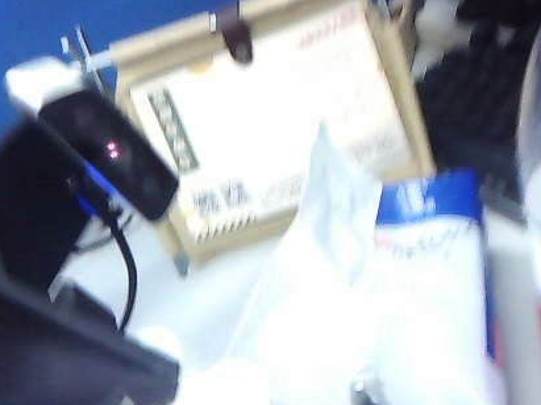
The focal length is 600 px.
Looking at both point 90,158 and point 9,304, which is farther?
point 90,158

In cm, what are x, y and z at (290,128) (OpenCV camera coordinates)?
(1.3, -4.9, 39.5)

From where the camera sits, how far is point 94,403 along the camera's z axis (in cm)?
15.1

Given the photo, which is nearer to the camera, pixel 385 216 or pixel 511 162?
pixel 385 216

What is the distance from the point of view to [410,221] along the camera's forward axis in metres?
0.30

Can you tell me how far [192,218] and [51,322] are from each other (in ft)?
0.84

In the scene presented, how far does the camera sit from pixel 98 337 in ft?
0.52

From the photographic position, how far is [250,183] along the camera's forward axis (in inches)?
16.11

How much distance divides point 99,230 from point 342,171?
0.28 metres

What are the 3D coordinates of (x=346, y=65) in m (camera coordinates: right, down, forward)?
(0.049, -0.089, 0.380)

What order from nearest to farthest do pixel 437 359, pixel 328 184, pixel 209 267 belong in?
pixel 437 359 < pixel 328 184 < pixel 209 267

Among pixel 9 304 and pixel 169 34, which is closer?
pixel 9 304

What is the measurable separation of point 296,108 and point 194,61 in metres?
0.07

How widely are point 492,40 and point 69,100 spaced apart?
0.37 metres

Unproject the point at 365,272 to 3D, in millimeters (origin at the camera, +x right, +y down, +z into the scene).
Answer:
(42, 31, 264)

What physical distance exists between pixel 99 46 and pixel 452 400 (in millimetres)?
464

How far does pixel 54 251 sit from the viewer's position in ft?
0.75

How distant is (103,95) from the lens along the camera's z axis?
21.9 centimetres

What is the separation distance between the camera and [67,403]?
154mm

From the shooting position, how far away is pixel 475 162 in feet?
1.22

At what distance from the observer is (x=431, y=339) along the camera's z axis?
0.24 meters

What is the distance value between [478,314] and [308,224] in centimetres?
8.0

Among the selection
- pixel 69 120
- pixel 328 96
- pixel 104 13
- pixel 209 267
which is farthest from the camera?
pixel 104 13
